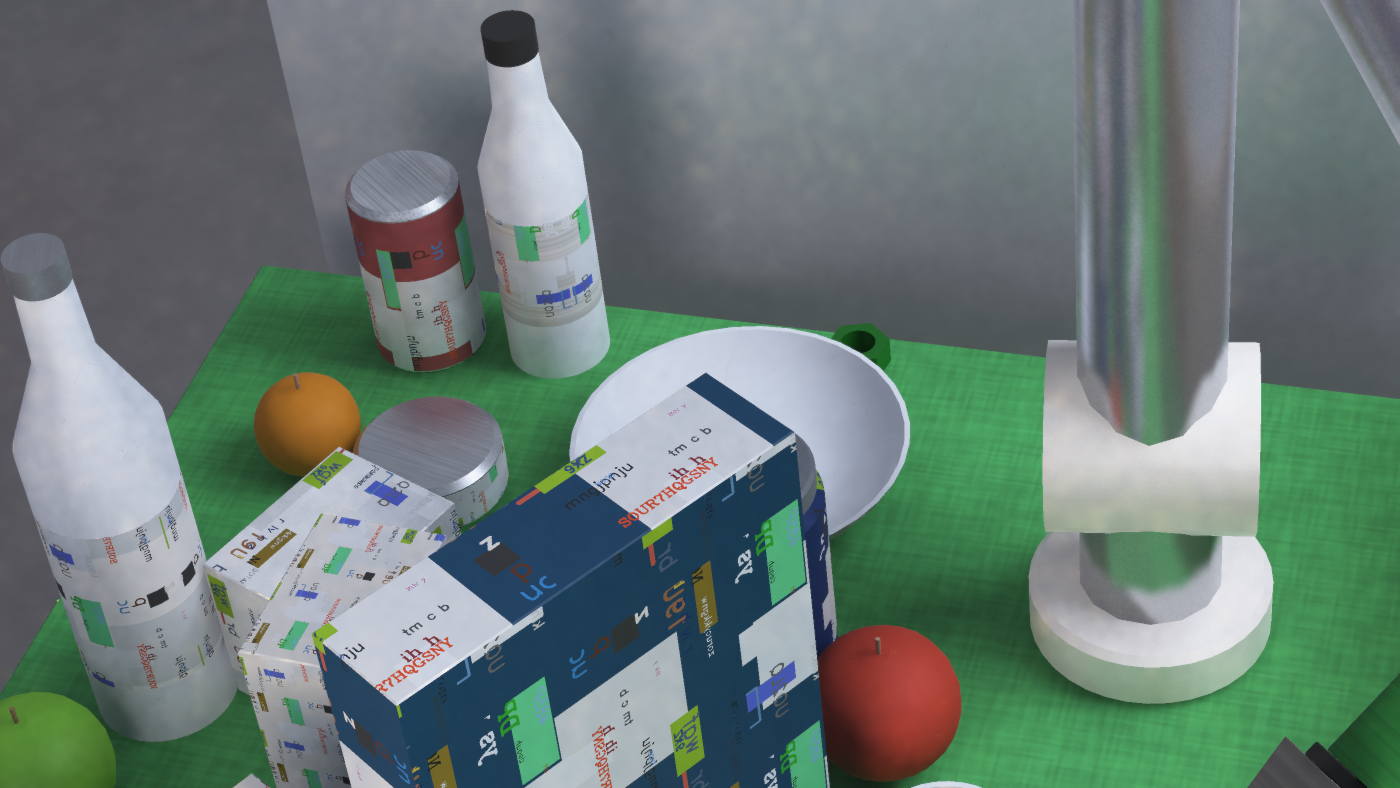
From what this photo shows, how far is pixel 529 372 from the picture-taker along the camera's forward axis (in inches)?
68.79

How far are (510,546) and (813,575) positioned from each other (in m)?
0.286

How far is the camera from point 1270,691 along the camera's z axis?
150.9 centimetres

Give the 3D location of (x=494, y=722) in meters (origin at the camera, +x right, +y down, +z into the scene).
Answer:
(-0.083, 0.133, 1.196)

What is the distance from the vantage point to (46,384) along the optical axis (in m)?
1.418

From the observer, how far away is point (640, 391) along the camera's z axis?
168.5cm

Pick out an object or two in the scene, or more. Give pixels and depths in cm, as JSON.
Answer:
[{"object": "bottle", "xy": [113, 515], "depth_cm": 144.8}]

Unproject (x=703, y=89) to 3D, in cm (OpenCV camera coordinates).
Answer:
(0.2, -18.4, 178.6)

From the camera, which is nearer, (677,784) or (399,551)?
(677,784)

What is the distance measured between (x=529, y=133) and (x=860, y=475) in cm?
26.4

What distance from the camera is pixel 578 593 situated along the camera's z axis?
3.918 feet

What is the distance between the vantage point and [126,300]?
10.049ft

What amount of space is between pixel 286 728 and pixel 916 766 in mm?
310

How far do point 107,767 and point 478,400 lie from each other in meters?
0.352

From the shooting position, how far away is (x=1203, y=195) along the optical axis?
1327mm

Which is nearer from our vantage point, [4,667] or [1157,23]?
[1157,23]

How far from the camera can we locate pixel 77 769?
1.468 metres

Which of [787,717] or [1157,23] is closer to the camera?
[1157,23]
